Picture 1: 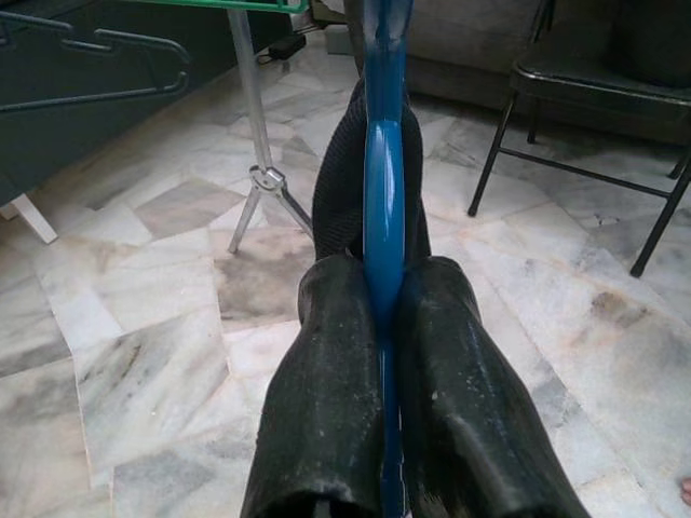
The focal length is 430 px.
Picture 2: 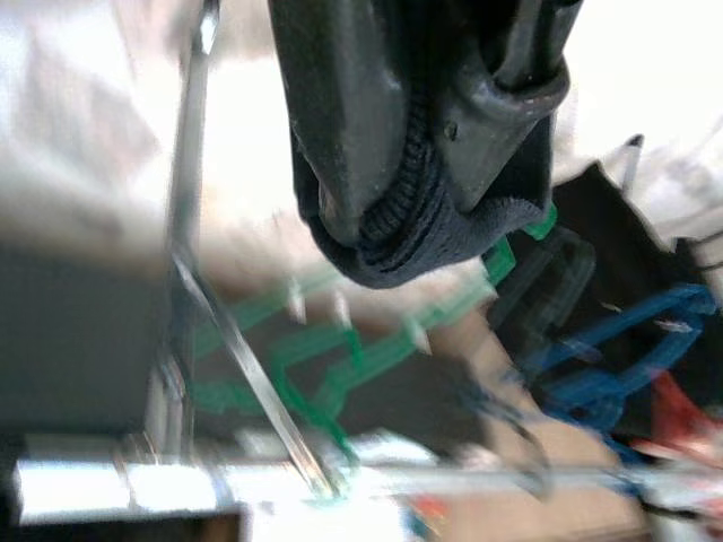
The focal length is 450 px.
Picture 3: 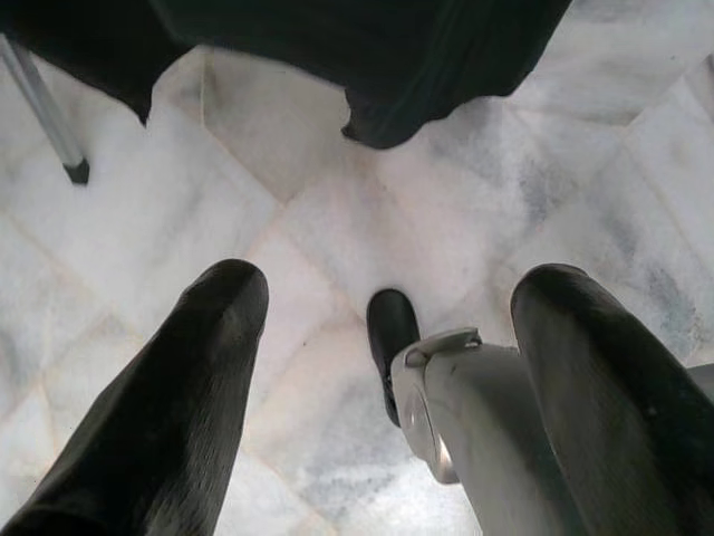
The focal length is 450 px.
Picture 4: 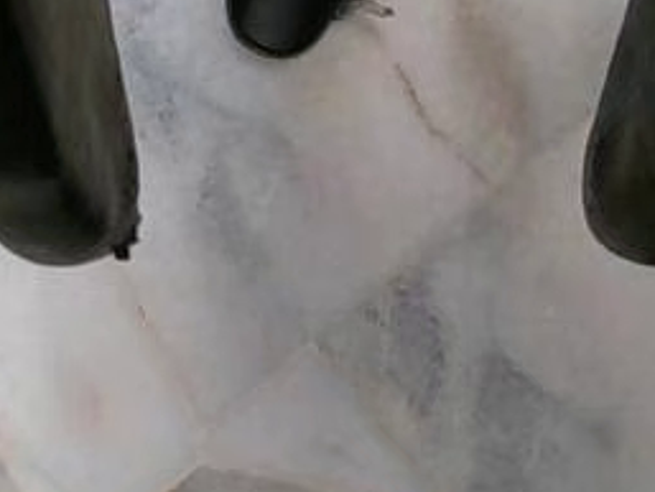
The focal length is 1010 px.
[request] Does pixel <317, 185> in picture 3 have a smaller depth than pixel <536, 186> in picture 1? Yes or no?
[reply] Yes
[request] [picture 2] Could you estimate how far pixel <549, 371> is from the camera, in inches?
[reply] 34.6
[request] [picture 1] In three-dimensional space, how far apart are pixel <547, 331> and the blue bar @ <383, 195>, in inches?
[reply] 37.4
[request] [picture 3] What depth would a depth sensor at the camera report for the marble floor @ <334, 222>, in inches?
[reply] 24.8
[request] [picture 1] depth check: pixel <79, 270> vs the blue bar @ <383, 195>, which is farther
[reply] pixel <79, 270>
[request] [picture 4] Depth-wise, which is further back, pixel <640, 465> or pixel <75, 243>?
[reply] pixel <640, 465>
